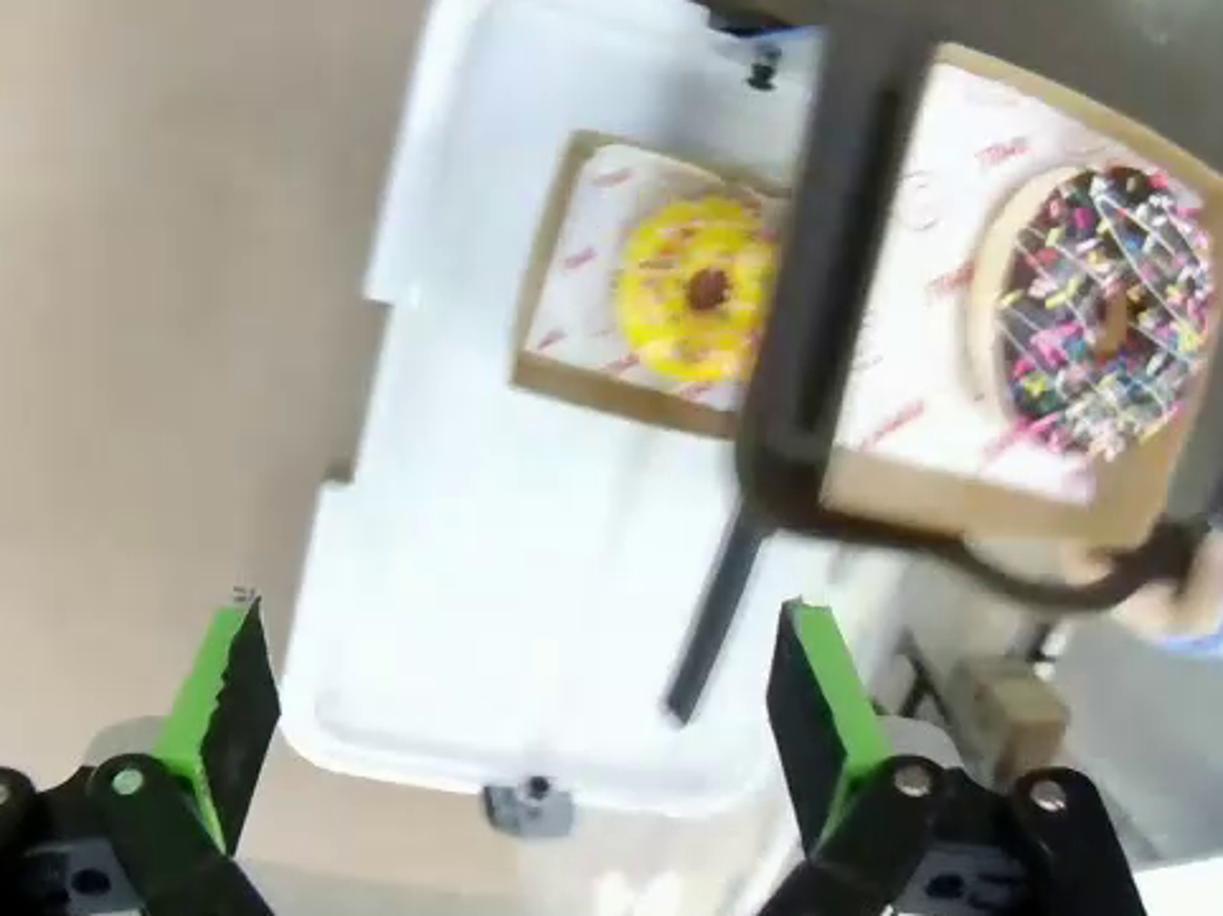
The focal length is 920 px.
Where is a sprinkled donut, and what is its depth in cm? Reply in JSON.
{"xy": [1099, 313], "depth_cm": 23.9}
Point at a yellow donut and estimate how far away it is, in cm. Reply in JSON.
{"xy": [699, 262], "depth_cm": 44.2}
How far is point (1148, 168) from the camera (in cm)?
22.7
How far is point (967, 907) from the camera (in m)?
0.090
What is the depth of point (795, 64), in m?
0.428
